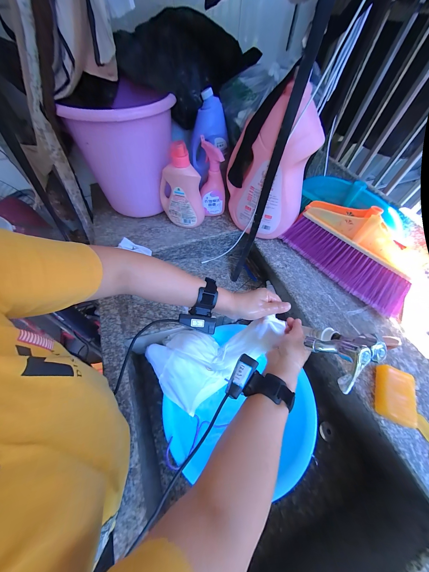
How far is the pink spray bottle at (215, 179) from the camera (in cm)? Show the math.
Endpoints: (211, 143), (211, 216)
Real size ≈ 23.9 cm
Apparent size = 216 − 143 = 73 px
Focal length ≈ 190 px
Depth = focal length × real size / apparent size = 190 × 23.9 / 73 = 62.2 cm
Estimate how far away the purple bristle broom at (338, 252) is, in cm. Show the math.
Endpoints: (305, 206), (409, 289)
Real size ≈ 35.7 cm
Apparent size = √((409 − 305)² + (289 − 206)²) = 133 px
Depth = focal length × real size / apparent size = 190 × 35.7 / 133 = 51.0 cm
